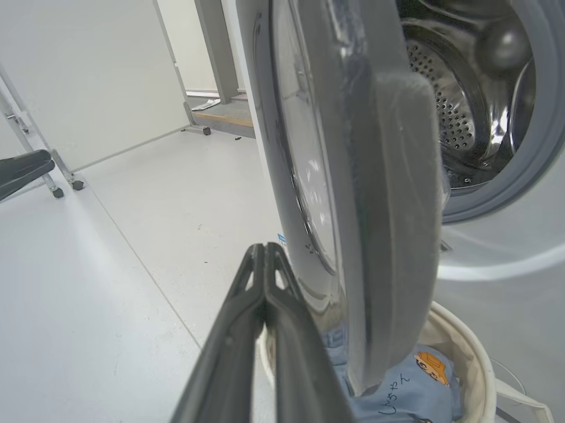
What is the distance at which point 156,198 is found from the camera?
53.26 inches

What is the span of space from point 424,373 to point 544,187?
10.11 inches

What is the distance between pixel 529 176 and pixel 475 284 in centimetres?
16.0

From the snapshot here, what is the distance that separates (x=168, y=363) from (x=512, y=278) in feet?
2.150

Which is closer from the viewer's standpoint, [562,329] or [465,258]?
[562,329]

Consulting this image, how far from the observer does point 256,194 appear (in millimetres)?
1254

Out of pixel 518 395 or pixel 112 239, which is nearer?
pixel 518 395

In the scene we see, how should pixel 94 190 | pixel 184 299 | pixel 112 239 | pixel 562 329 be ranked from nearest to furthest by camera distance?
pixel 562 329 < pixel 184 299 < pixel 112 239 < pixel 94 190

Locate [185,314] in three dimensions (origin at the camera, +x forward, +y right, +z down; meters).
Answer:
(0.755, -0.258, 0.273)

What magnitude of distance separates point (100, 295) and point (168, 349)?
1.146 feet

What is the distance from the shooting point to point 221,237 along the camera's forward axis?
103.0 centimetres

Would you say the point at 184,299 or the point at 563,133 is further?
the point at 184,299

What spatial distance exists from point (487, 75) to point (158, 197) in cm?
128.3

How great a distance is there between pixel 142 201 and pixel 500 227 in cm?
136.3

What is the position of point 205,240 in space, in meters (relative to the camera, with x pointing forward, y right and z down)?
(1.023, -0.279, 0.105)

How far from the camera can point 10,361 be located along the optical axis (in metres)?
0.678

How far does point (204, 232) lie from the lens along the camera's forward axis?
1.063m

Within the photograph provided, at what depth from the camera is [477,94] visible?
0.594m

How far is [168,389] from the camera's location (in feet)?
1.919

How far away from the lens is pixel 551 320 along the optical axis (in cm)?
33.6

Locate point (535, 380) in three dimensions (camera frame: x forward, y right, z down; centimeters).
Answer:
(38.4, 33.1, 22.2)

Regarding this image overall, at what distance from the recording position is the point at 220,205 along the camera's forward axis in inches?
47.91

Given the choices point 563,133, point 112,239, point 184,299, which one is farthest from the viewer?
point 112,239
